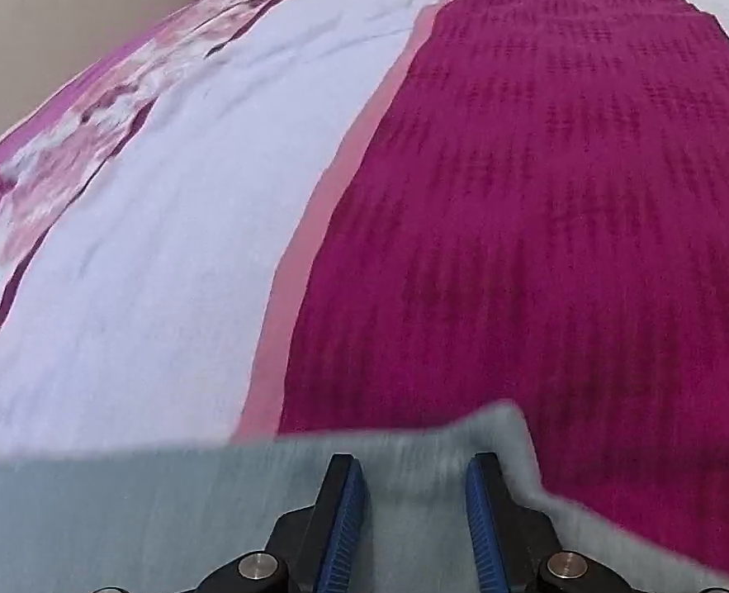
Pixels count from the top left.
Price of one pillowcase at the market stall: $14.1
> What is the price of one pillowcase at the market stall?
$14.1
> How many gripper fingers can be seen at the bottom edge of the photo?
There are two gripper fingers.
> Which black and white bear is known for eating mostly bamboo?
The giant panda
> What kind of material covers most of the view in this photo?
Fabric, like bedding
> Tell me the distance between the camera and the spot located at (106, 554). Answer in metres. Format: JSON
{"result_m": 0.120}
> i need the depth for the surface at (334, 412)
Answer in metres. Format: JSON
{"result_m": 0.128}
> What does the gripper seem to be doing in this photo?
It seems to be handling a grey cloth, perhaps to fold or move it.
